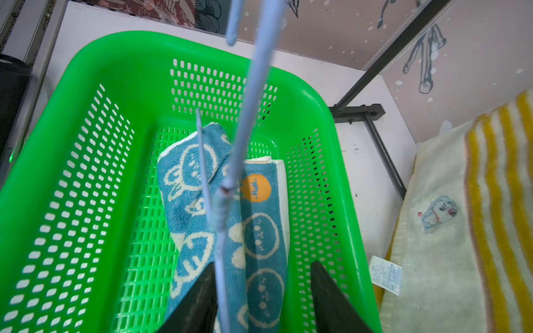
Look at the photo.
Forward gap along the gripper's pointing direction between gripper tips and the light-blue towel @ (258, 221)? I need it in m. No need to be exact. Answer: 0.12 m.
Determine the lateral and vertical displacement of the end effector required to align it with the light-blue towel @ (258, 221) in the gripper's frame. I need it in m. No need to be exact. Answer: Left: 0.01 m / down: 0.08 m.
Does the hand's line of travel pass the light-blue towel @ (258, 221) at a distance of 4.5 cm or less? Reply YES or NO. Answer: NO
